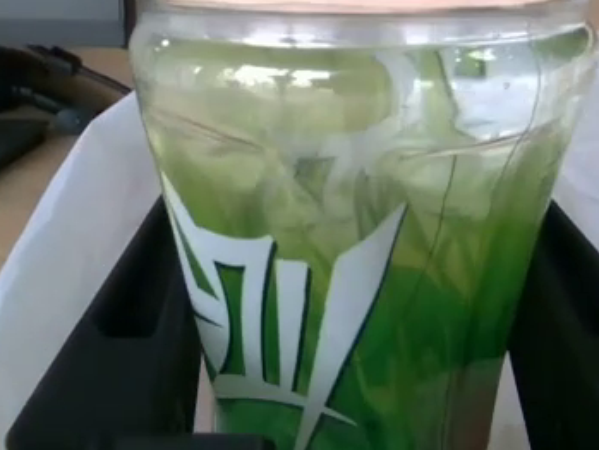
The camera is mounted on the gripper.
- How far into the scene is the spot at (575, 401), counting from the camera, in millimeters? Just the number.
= 78
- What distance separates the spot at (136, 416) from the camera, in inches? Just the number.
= 2.8
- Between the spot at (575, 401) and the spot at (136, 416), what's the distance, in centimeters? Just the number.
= 5.8
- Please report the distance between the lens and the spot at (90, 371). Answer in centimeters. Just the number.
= 7.8
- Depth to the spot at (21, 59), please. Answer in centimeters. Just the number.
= 50.3
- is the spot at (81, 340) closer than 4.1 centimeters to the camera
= nope
